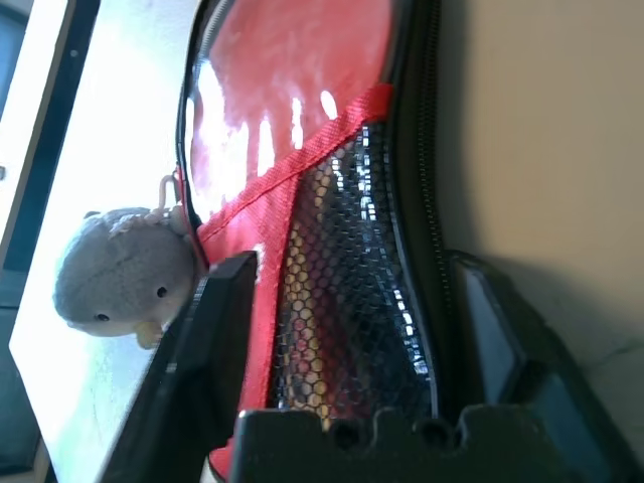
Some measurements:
Estimate how far from the lens the small grey soft pouch at (121,277) is. Round it. I'd say 0.22 m.
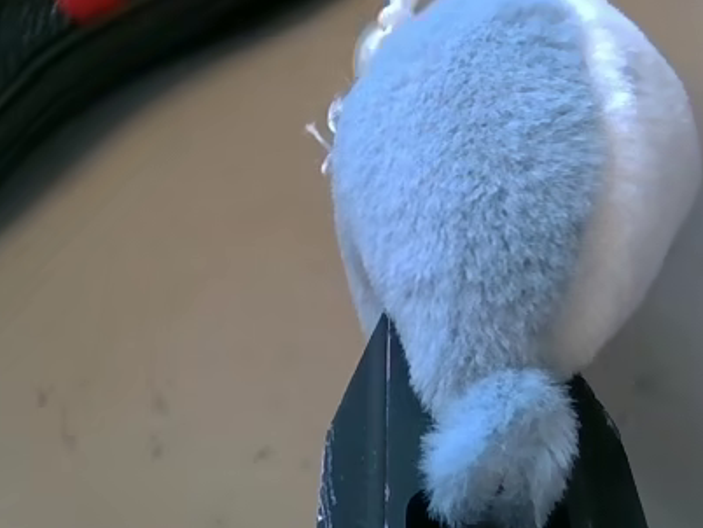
Estimate how far from the lens the spot at (315,373) is. Round it. I'd say 0.18 m.
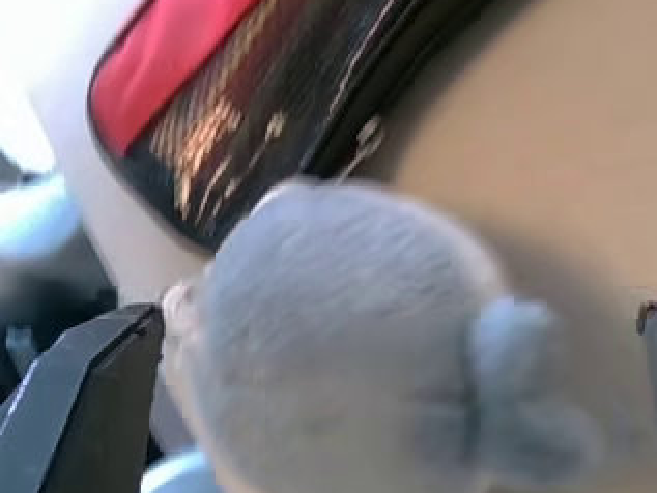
Estimate how far from the lens the spot at (372,286) is. Round it. I'd say 0.17 m.
